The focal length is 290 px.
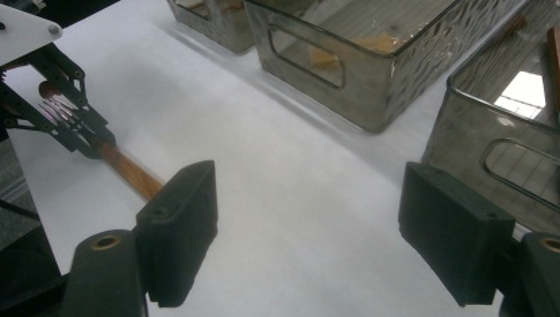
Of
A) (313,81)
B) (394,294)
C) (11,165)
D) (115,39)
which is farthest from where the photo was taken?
(11,165)

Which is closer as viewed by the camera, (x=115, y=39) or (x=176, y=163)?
(x=176, y=163)

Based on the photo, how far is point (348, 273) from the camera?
0.182m

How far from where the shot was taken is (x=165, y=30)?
0.389 meters

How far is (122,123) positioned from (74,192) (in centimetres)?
8.0

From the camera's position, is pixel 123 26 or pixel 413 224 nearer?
pixel 413 224

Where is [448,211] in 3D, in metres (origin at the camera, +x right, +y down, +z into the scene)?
(0.044, 0.014, 0.076)

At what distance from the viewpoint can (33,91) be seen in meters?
0.357

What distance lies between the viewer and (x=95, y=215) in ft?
0.785

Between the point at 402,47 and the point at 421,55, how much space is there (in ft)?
0.108

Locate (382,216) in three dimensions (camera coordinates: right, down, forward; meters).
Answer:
(0.070, 0.040, 0.199)

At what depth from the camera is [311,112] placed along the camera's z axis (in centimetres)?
26.4

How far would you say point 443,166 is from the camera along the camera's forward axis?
0.644ft

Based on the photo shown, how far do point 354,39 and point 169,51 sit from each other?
0.219m

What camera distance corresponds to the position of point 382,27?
31.3 centimetres

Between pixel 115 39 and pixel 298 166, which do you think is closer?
pixel 298 166

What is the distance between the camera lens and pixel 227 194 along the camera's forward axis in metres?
0.229

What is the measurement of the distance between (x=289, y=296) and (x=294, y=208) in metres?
0.059

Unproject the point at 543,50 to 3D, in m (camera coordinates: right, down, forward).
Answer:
(0.231, -0.095, 0.255)

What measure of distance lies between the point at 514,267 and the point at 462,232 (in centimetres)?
1.2

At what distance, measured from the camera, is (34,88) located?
36.0cm

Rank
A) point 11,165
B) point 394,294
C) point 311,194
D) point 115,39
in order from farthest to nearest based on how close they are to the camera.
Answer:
point 11,165 > point 115,39 > point 311,194 > point 394,294

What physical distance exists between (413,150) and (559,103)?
10.8 centimetres
